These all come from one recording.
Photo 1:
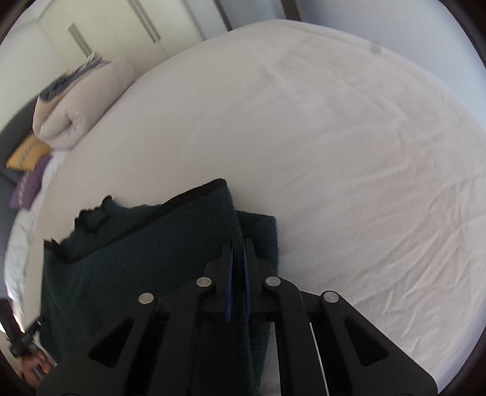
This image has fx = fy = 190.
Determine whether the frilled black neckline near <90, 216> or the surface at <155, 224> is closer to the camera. surface at <155, 224>
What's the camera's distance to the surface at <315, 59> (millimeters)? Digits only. 284
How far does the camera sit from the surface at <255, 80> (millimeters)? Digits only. 306
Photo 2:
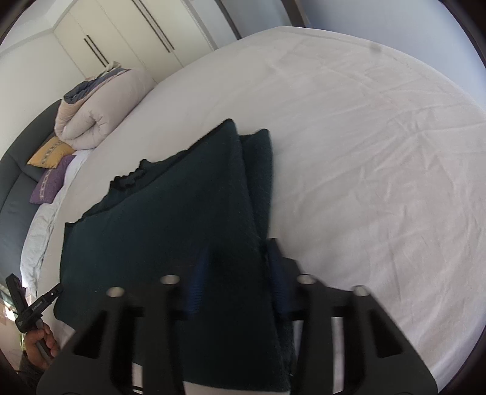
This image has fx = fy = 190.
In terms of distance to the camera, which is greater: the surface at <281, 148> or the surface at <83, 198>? surface at <83, 198>
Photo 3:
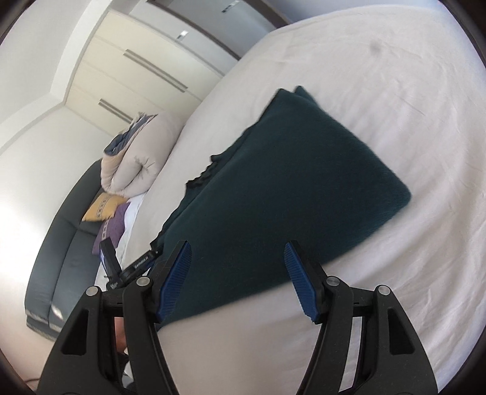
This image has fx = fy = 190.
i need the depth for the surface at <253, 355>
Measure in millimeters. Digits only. 141
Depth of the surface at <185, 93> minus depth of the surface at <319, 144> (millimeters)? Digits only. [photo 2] 411
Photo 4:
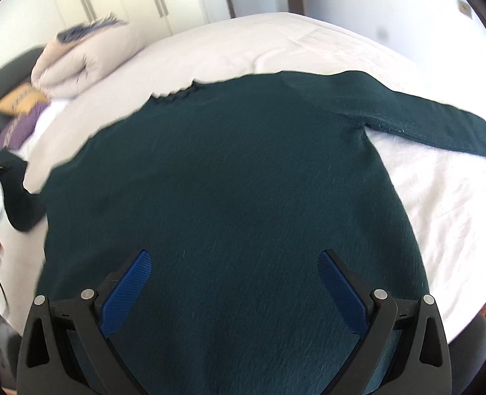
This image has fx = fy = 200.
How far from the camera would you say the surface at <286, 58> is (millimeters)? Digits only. 446
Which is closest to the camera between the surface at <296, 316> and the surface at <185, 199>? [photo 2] surface at <296, 316>
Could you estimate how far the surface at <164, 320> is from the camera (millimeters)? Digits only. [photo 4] 157
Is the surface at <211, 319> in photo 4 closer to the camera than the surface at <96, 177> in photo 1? Yes.
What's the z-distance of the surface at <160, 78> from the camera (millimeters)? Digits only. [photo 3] 1795
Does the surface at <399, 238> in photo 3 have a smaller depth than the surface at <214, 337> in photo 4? Yes.
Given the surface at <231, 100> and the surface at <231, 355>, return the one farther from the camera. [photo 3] surface at <231, 100>
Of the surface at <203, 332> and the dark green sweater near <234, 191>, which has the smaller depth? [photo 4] surface at <203, 332>
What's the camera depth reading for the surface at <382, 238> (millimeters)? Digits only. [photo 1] 104
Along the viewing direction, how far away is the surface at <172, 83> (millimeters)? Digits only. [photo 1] 517
